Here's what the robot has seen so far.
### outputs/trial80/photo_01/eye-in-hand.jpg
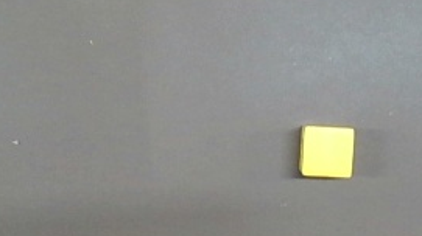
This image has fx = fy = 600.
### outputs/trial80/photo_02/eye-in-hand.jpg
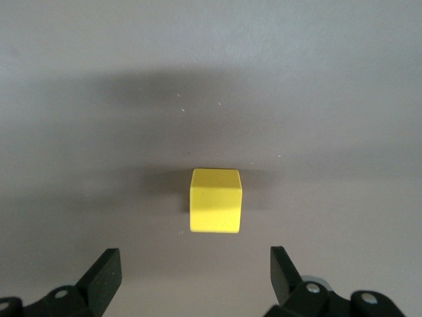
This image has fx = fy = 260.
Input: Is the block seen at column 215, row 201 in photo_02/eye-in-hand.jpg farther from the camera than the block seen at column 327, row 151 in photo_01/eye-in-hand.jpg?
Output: nope
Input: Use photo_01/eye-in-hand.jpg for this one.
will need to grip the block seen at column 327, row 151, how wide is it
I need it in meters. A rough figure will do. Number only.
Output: 0.06
